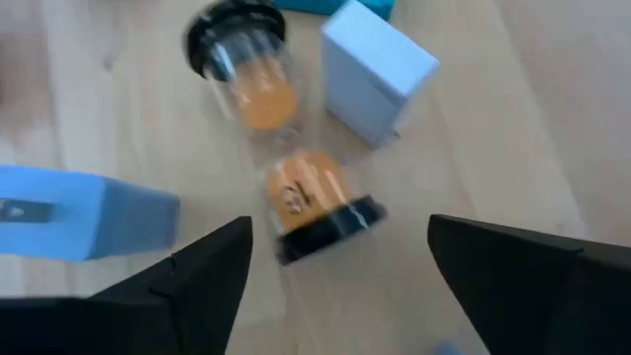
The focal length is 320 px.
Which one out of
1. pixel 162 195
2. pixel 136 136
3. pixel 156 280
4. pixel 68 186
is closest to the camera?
pixel 156 280

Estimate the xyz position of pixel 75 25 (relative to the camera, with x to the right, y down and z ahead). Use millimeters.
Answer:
(-131, -83, 173)

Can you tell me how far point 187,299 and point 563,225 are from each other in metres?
0.162

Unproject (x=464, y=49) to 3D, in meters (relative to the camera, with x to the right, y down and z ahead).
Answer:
(0.077, -0.064, 0.162)

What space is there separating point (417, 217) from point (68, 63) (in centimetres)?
19.7

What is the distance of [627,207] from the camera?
5.73 inches

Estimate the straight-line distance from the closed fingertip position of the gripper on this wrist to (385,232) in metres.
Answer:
0.045

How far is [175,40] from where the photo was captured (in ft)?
0.556

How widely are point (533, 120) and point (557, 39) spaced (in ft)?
0.150

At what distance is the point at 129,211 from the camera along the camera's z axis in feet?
0.376

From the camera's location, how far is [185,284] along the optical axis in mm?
63

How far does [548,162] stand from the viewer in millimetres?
151

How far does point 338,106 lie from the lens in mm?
143

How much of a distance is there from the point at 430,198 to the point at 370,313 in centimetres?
5.9

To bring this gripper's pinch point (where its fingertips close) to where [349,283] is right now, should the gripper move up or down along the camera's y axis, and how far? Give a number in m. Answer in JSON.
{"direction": "down", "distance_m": 0.030}

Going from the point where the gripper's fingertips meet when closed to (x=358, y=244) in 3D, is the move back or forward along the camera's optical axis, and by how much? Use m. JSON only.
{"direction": "forward", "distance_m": 0.039}

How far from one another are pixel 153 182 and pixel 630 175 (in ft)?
0.744

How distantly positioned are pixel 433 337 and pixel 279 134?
0.382ft

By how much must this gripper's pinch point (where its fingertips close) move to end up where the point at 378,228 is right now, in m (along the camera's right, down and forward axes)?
(0.019, 0.006, 0.040)

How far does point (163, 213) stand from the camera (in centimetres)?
13.9

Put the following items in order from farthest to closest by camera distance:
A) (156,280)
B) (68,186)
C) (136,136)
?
(136,136) > (68,186) > (156,280)

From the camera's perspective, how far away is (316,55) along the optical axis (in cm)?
16.5

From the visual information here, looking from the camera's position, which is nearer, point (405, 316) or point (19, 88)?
point (405, 316)

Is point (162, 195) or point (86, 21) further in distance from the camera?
point (86, 21)

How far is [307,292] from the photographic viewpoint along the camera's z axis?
14.5cm

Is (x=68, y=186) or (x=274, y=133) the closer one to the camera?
(x=68, y=186)

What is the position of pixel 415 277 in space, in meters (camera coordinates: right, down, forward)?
(0.046, 0.046, 0.144)
